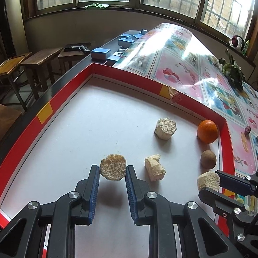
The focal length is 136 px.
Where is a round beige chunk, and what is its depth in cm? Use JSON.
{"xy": [113, 164], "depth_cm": 11.8}
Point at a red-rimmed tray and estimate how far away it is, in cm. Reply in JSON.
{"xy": [153, 88], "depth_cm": 20.5}
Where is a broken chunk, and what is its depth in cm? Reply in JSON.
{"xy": [154, 167], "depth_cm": 12.4}
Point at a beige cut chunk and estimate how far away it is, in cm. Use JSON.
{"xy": [165, 128], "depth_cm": 15.7}
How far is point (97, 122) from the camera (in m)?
0.175
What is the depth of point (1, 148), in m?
0.150
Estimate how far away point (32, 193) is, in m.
0.121
